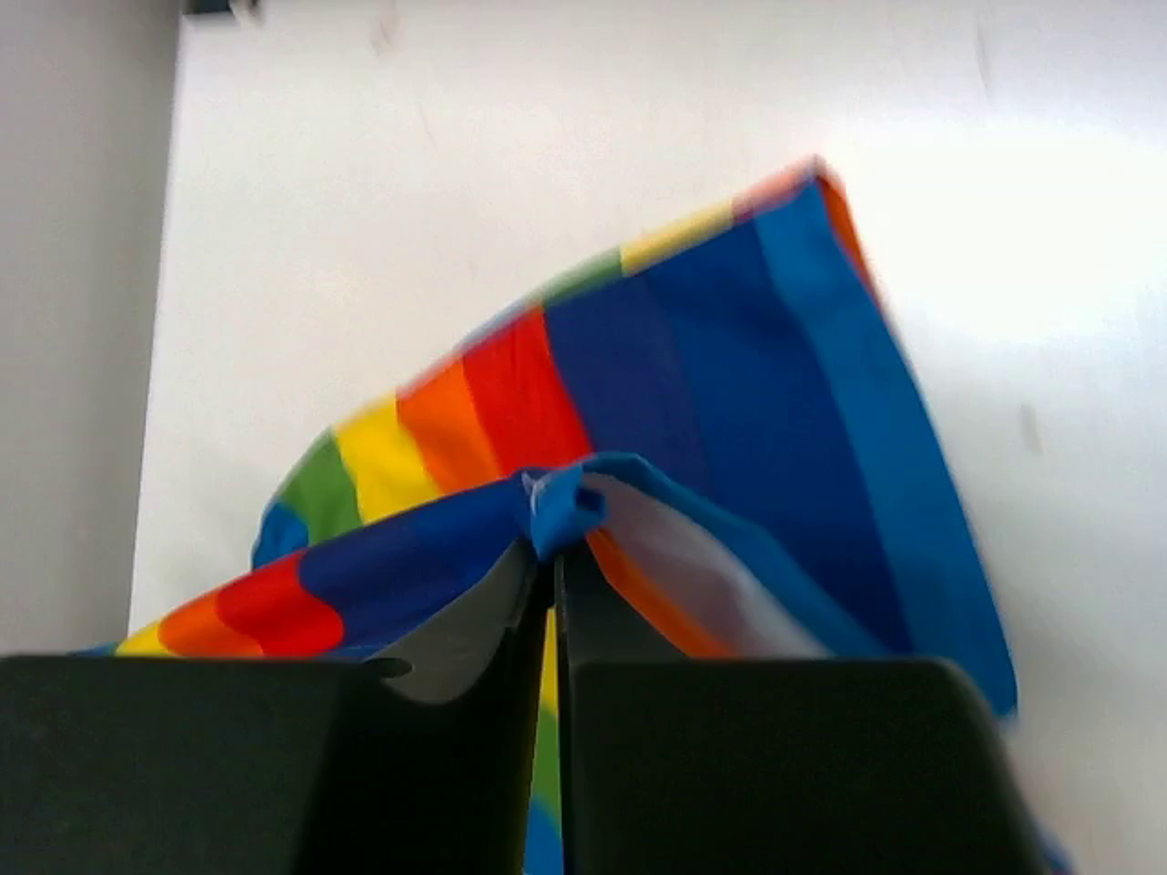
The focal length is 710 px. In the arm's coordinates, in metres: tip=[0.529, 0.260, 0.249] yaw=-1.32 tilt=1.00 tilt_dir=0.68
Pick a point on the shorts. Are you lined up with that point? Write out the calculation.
Shorts: at (730, 385)
Spot straight below the gripper: (813, 476)
Error right in the picture ≈ -0.039 m
Error up in the picture ≈ 0.042 m
Picture right, in the arm's axes = (cos(yaw), sin(yaw)) = (cos(-1.32), sin(-1.32)) = (0.248, -0.969)
Picture up, in the arm's axes = (-sin(yaw), cos(yaw)) = (0.969, 0.248)
Move = error right · picture right + error up · picture up = -0.039 · (0.248, -0.969) + 0.042 · (0.969, 0.248) = (0.031, 0.048) m
Goal = tip + move = (0.529, 0.260) + (0.031, 0.048) = (0.560, 0.308) m
Distance to move = √(0.031² + 0.048²) = 0.057 m
Lined up (within 0.02 m)? 0.057 ≥ 0.02, so no
